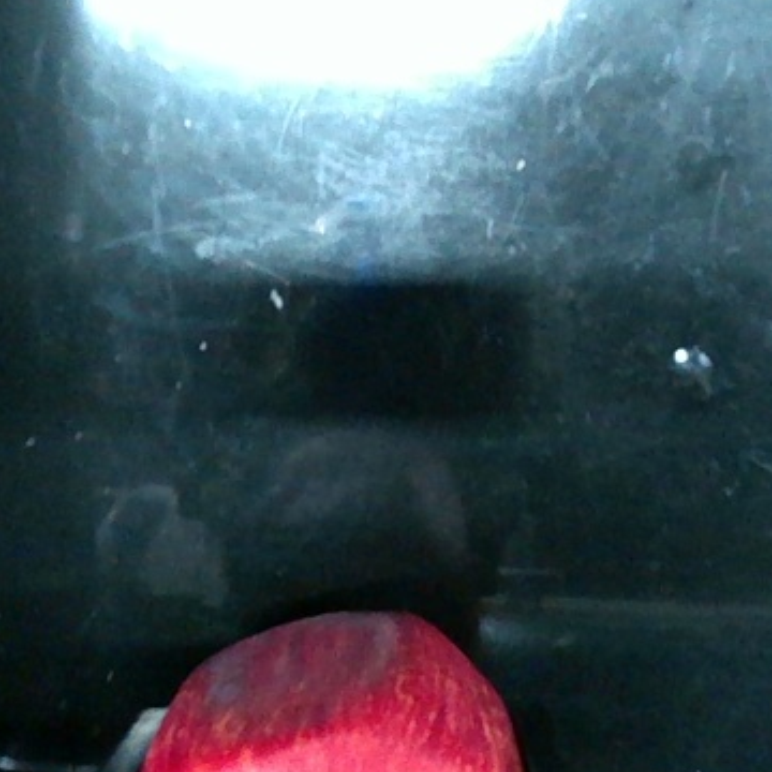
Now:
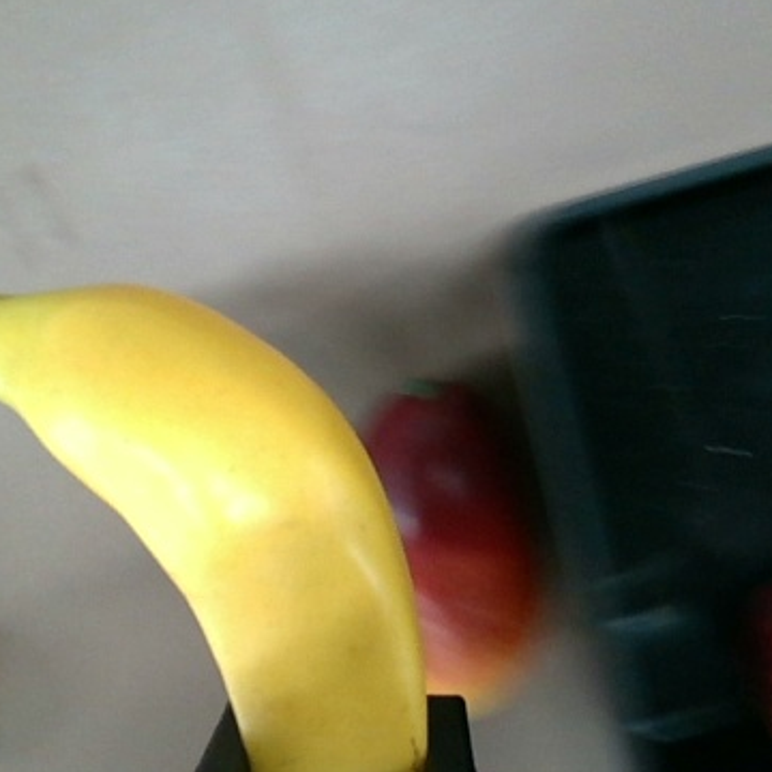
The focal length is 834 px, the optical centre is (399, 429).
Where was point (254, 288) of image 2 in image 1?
out of view
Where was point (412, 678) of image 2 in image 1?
moved
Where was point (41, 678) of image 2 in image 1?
out of view
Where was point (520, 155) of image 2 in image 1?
out of view
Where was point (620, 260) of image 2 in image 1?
out of view
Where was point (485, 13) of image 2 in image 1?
out of view
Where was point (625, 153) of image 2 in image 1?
out of view
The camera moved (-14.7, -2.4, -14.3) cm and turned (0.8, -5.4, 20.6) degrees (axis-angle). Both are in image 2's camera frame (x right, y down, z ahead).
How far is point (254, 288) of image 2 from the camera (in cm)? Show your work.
In image 1: out of view, so can't triangulate
Depth by eye ≈ 28.1 cm
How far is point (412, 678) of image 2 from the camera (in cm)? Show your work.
In image 1: it moved, so can't triangulate
Depth by eye ≈ 13.3 cm
